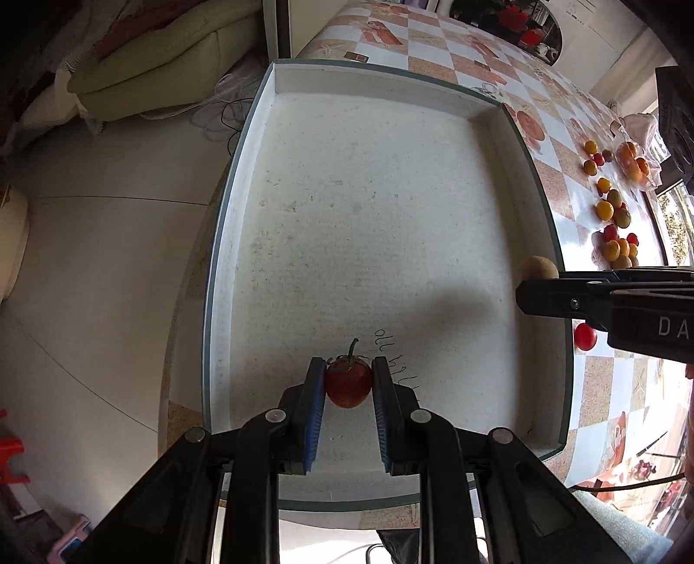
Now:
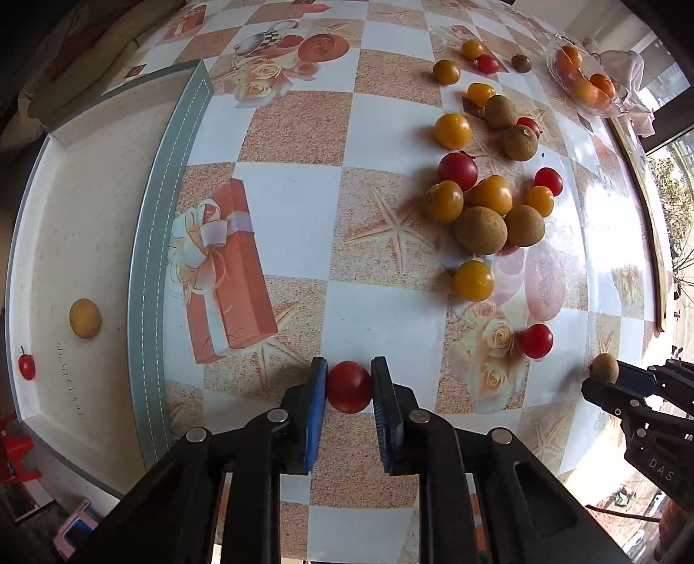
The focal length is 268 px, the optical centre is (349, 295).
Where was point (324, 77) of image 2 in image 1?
[545, 154]
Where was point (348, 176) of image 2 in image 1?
[578, 228]
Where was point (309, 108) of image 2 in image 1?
[550, 177]
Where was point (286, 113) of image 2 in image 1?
[542, 176]
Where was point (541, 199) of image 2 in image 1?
[633, 250]
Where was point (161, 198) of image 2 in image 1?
[528, 210]
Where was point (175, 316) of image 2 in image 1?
hidden
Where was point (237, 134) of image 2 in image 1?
hidden
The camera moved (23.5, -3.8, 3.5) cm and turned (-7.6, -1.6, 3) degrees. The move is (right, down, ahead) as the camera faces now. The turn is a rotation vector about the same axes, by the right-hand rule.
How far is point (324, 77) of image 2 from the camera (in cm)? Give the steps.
In image 1: (545, 154)
Lens distortion: too large to triangulate
Depth ≈ 14.5 cm
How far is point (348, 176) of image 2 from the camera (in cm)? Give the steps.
In image 1: (578, 228)
Lens distortion: too large to triangulate
Depth ≈ 13.9 cm
